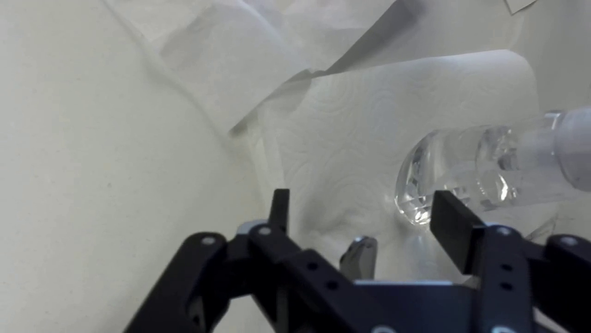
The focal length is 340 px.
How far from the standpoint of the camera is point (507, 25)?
353 mm

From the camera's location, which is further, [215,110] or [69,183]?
[215,110]

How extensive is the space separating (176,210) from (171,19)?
0.351 feet

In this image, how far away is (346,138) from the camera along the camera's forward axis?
0.232 metres

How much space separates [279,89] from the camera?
0.657 ft

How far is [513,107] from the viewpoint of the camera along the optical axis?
31.8 cm

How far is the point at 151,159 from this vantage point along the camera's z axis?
19.1 centimetres

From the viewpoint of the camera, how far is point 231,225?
20.5cm

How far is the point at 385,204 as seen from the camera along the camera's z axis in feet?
0.822

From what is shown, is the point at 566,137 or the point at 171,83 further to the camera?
the point at 171,83

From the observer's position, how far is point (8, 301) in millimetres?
157

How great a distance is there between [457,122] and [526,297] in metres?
0.236

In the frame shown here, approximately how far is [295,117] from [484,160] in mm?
122

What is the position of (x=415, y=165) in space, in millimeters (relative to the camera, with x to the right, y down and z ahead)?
(90, -2, 259)

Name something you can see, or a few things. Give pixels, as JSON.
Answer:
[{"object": "clear pump bottle", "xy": [479, 162]}]

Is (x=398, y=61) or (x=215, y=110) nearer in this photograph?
(x=215, y=110)

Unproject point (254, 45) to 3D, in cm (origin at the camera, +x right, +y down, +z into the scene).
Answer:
(-2.4, -6.9, 19.1)

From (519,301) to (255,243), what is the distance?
7.4 centimetres
